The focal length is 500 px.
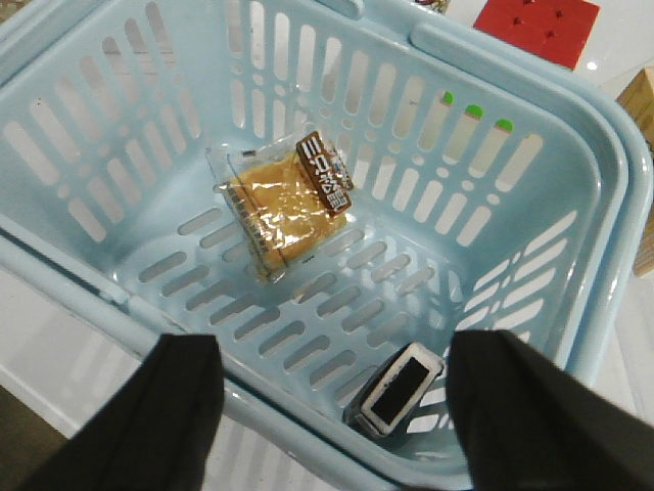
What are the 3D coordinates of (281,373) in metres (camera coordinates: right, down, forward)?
(-0.031, 0.102, 0.367)

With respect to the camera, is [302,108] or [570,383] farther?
[302,108]

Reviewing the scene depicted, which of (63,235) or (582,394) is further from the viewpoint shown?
(63,235)

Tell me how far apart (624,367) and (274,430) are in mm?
323

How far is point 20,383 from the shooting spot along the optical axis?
357 mm

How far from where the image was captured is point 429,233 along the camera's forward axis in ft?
1.341

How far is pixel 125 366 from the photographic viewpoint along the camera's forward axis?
0.368 meters

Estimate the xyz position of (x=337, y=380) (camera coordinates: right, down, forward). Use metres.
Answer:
(0.010, 0.107, 0.368)

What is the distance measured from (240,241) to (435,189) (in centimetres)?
16.0

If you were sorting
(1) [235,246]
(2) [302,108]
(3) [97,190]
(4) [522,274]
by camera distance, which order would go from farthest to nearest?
(1) [235,246]
(2) [302,108]
(3) [97,190]
(4) [522,274]

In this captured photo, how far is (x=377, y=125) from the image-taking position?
0.347 metres

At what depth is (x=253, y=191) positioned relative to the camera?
356 mm

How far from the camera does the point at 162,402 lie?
86 millimetres

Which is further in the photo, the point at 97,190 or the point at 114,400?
the point at 97,190

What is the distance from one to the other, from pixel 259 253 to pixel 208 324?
0.223 feet

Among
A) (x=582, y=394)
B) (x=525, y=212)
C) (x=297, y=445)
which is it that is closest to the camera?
(x=582, y=394)

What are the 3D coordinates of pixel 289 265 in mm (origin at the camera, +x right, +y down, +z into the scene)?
(-25, 24, 376)

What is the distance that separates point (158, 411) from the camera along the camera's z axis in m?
0.083

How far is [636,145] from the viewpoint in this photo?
0.250 m

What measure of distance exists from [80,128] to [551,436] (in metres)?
0.310

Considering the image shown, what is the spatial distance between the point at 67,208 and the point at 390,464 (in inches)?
10.31

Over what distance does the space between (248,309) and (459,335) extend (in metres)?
0.294

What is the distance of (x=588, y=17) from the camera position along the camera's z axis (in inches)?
16.91
